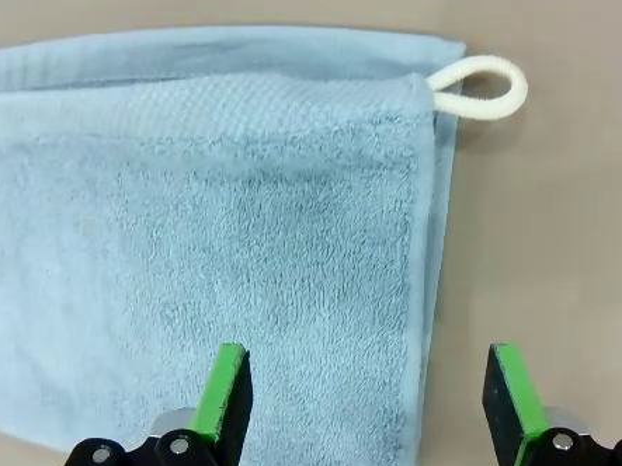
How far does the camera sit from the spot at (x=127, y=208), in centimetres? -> About 18.4 cm.
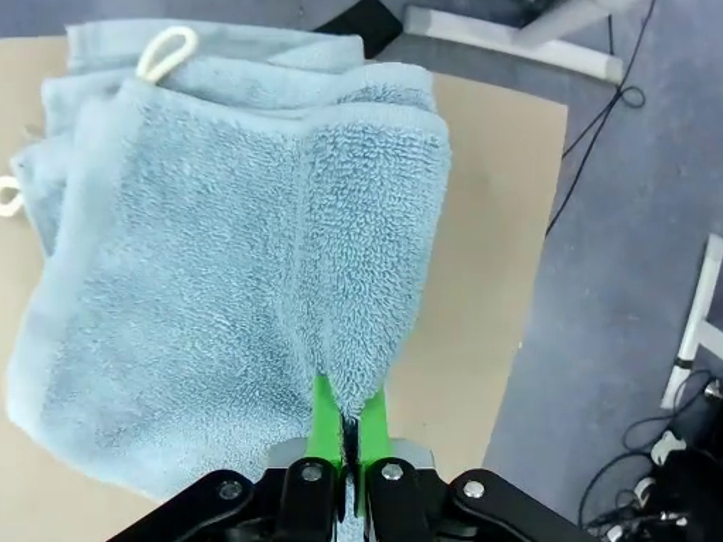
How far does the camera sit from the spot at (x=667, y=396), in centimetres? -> About 126.0 cm.
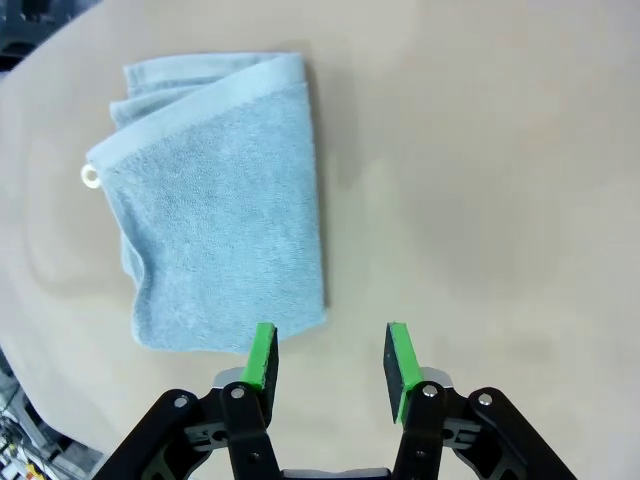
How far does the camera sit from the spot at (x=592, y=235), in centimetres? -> About 20.0 cm.
